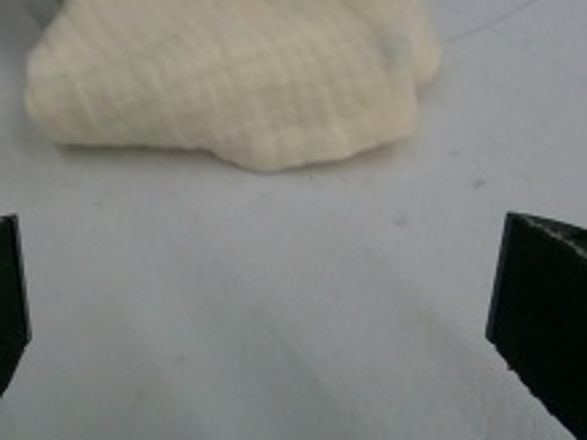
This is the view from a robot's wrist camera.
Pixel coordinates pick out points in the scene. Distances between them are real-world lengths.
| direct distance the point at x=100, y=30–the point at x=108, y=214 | 65 mm |
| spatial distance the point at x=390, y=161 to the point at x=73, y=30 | 117 mm |
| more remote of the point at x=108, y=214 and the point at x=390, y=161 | The point at x=390, y=161 |
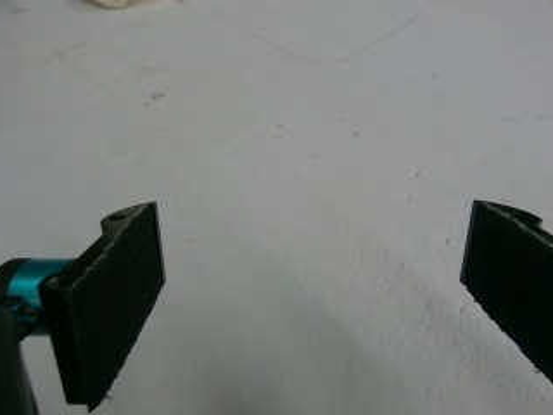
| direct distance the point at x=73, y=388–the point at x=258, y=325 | 86 mm |
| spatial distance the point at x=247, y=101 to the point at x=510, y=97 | 171 mm |
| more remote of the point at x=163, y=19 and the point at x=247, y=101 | The point at x=163, y=19 |
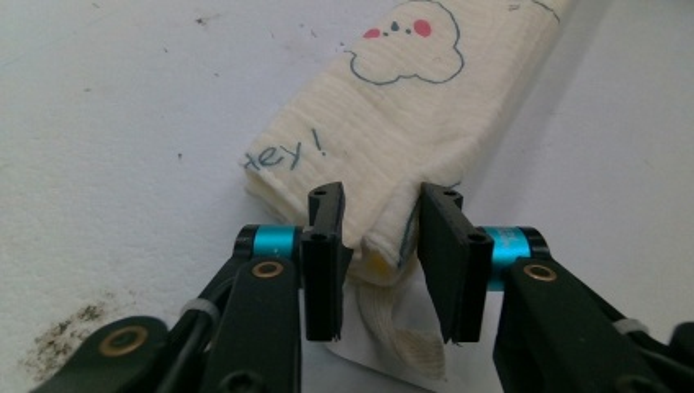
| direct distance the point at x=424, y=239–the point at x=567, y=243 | 70 mm |
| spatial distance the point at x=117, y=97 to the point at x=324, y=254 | 136 mm |
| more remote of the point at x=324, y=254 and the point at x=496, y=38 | The point at x=496, y=38 |
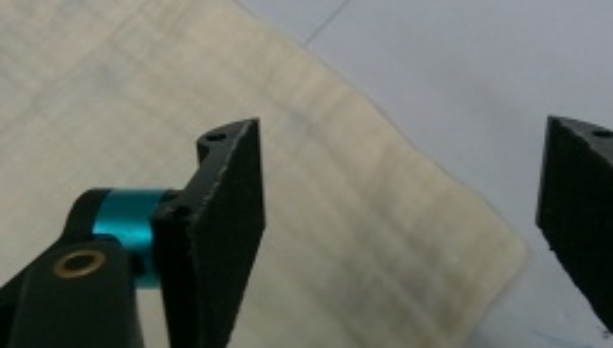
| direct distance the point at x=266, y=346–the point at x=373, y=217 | 42 mm |
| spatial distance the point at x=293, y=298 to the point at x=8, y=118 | 125 mm |
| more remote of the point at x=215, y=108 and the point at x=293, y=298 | The point at x=215, y=108 |
